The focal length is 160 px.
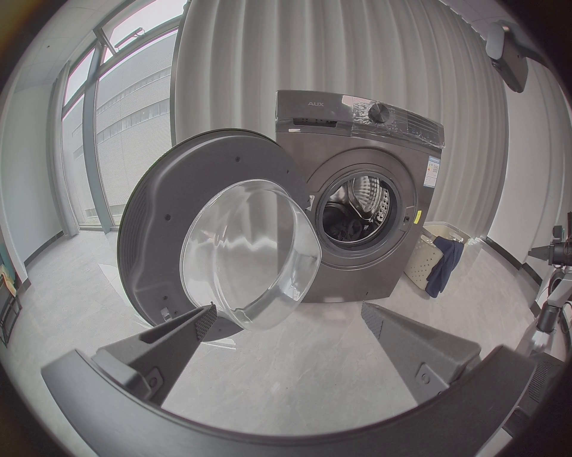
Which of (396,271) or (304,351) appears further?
(396,271)

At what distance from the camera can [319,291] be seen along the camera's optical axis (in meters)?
0.661

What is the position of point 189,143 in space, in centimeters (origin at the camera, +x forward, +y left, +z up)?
(16.9, 12.6, 11.2)

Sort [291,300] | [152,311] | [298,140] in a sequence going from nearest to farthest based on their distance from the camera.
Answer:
[152,311], [291,300], [298,140]

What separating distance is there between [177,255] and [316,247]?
27.3 cm

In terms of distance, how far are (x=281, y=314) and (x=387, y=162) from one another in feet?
1.717

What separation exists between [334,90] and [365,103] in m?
0.579

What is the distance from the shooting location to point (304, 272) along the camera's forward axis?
1.190 ft

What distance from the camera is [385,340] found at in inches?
2.55

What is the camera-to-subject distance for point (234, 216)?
233 mm

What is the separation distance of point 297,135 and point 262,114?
57.7 centimetres

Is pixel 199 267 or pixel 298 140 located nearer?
pixel 199 267

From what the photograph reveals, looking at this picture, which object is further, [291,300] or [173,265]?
[291,300]

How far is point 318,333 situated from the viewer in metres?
0.571

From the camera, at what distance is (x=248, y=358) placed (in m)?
0.468

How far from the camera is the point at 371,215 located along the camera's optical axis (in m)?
0.794

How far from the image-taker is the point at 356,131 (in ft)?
1.215

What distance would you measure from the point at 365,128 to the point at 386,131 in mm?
69

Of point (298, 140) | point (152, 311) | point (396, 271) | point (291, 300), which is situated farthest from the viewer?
point (396, 271)

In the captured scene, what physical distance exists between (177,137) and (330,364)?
143.8 centimetres

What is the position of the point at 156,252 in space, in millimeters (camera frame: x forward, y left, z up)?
(160, 164, -30)

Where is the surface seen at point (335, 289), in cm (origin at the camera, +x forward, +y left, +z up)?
(65.5, -22.4, -28.0)

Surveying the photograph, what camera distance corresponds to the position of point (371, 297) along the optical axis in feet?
2.244
